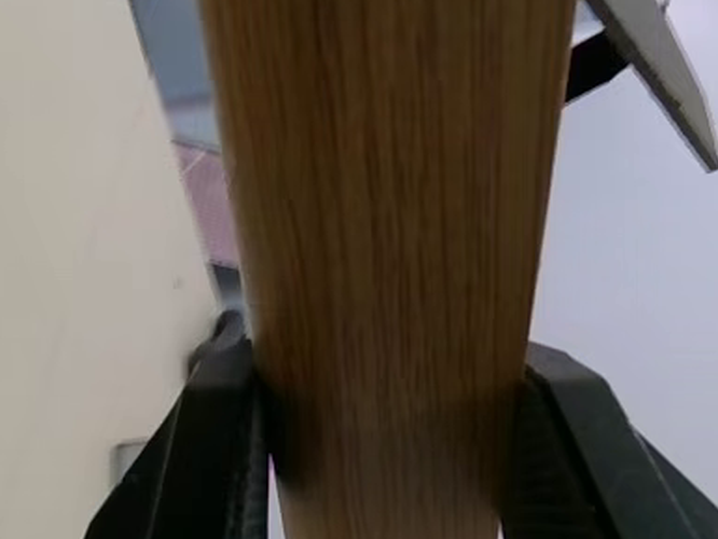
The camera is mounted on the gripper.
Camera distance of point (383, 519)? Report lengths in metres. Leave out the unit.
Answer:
0.09
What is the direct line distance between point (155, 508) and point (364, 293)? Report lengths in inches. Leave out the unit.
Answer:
1
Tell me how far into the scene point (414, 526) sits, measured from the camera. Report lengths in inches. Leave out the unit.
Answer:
4
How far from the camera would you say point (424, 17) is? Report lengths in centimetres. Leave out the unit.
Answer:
6
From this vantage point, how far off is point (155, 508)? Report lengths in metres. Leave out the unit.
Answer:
0.06
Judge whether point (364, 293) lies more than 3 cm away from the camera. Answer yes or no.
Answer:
yes
